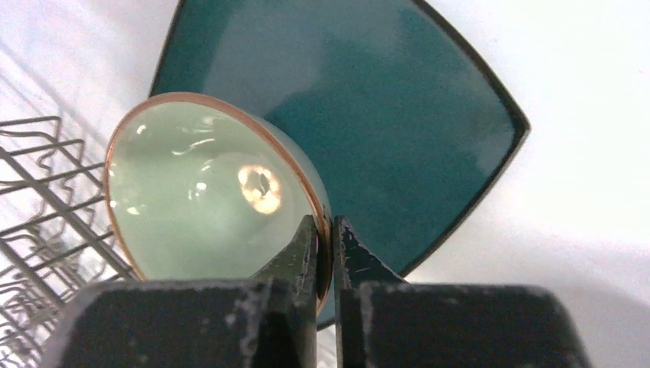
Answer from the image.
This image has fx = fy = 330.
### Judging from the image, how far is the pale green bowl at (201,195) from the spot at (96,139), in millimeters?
165 mm or so.

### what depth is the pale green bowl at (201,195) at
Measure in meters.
It's 0.171 m away.

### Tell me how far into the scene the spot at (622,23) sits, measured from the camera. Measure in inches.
Looks like 5.0 in.

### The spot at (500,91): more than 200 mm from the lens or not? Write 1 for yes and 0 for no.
0

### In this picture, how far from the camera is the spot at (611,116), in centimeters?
The camera is 13.6 cm from the spot at (611,116).

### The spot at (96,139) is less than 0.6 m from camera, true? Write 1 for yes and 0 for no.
1

